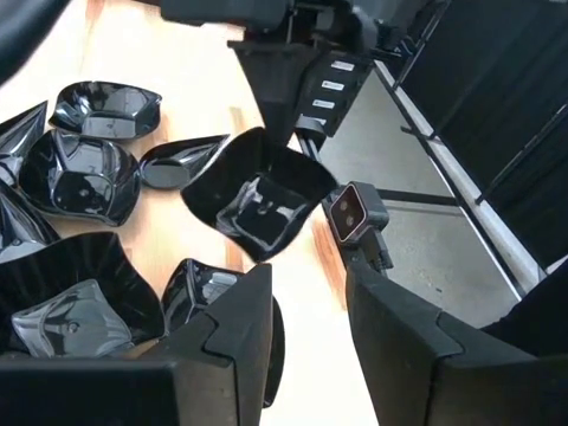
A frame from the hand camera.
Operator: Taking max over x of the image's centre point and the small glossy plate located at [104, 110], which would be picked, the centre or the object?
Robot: the centre
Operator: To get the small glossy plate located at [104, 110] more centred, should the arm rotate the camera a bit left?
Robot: yes
